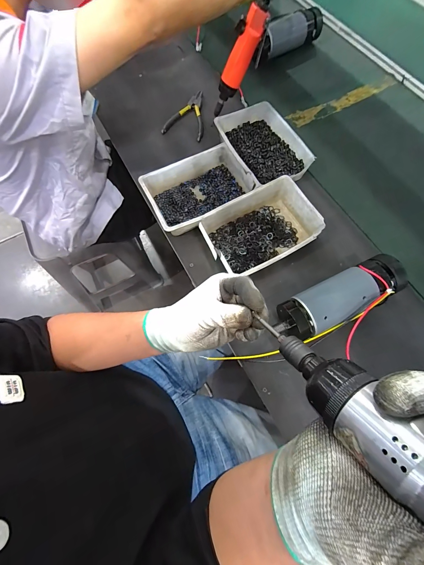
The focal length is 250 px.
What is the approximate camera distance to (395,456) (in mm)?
111

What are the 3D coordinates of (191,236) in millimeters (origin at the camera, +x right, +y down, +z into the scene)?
(-42, -94, 518)

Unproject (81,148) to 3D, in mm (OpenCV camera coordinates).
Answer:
(-283, -292, 550)

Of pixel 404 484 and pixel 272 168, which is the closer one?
pixel 404 484

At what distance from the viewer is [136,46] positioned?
1.195 feet

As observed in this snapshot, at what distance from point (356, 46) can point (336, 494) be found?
1.064m

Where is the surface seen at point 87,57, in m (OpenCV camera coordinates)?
(-0.170, -0.307, 0.346)

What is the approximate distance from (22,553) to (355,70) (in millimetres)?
1109

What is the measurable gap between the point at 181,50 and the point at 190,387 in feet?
3.035

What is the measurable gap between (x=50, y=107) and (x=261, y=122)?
43.4 cm

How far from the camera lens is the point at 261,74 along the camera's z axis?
69.7 centimetres

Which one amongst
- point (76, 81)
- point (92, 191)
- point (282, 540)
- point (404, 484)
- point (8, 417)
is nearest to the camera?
point (404, 484)

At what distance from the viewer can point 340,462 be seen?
0.135 meters

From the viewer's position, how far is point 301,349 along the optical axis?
7.02 inches

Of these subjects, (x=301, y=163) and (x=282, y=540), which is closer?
(x=282, y=540)

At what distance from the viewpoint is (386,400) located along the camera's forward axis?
0.375 ft

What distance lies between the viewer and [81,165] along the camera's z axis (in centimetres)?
57.6

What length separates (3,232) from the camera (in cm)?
141.8

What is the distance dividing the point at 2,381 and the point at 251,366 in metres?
0.330

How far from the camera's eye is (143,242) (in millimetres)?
1368

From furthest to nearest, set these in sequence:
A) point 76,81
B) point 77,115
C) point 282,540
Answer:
1. point 77,115
2. point 76,81
3. point 282,540

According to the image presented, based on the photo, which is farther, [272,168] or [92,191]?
[92,191]

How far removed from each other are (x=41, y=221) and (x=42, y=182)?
141 millimetres
